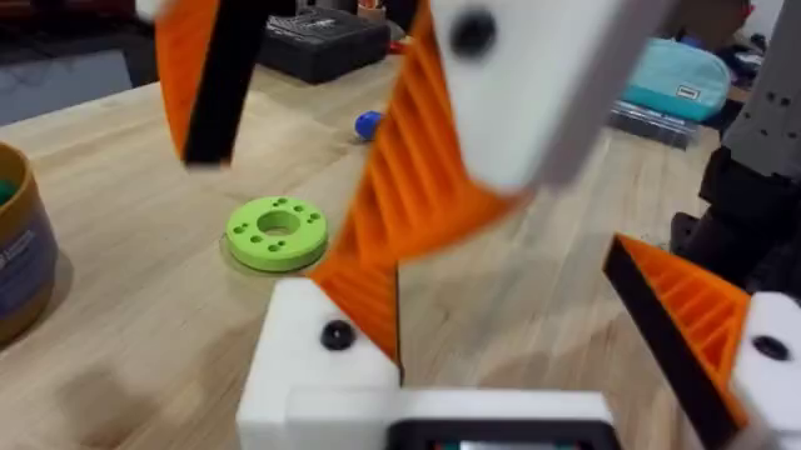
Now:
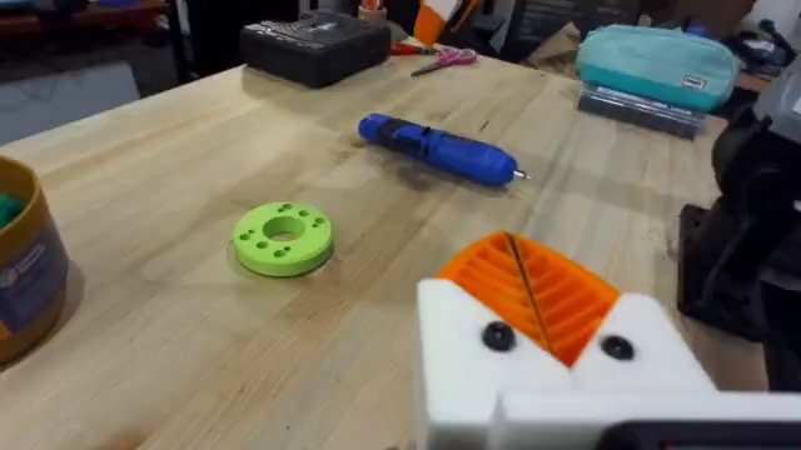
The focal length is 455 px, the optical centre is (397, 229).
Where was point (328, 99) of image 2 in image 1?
[325, 95]
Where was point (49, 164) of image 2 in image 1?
[40, 150]
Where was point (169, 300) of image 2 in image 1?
[160, 291]
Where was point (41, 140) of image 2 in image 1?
[32, 125]
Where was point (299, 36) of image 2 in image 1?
[298, 31]
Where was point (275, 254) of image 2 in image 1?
[269, 248]
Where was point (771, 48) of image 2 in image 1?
[761, 61]
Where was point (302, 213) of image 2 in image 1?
[297, 208]
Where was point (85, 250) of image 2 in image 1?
[75, 238]
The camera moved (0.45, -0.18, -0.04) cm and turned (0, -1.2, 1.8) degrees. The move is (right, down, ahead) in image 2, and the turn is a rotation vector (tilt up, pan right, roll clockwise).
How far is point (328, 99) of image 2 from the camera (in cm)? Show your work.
Match in image 1: (325, 95)
Lens distortion: small
With the camera's turn undone = (325, 95) rotated by (0, 1.2, -1.8) degrees = (331, 98)
Disparity in x = 331 - 328 = 3 px, too small to triangulate
Depth ≈ 69.8 cm
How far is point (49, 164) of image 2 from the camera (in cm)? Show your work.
Match in image 1: (40, 150)
Lens distortion: small
With the camera's turn undone = (40, 150) rotated by (0, 1.2, -1.8) degrees = (53, 162)
Disparity in x = 53 - 49 = 4 px, too small to triangulate
Depth ≈ 48.6 cm
